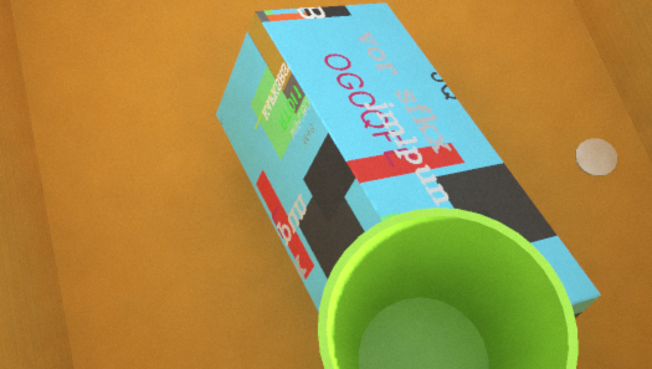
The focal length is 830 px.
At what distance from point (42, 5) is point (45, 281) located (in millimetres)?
213

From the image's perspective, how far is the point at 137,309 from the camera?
513mm

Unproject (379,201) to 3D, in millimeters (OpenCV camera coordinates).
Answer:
(24, 8, 387)

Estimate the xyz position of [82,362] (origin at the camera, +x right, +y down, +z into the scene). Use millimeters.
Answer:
(-149, 109, 504)

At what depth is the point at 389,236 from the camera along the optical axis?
295 millimetres

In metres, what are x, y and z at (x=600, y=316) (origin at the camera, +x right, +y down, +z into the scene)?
(0.160, 0.077, 0.504)

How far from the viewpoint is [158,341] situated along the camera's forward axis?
0.506 metres

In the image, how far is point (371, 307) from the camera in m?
0.340

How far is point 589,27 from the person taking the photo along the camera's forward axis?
56.0cm

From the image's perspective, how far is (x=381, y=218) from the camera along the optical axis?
382 mm

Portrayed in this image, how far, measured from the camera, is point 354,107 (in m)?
0.423

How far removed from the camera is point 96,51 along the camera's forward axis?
1.874ft

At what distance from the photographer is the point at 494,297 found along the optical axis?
32.3cm
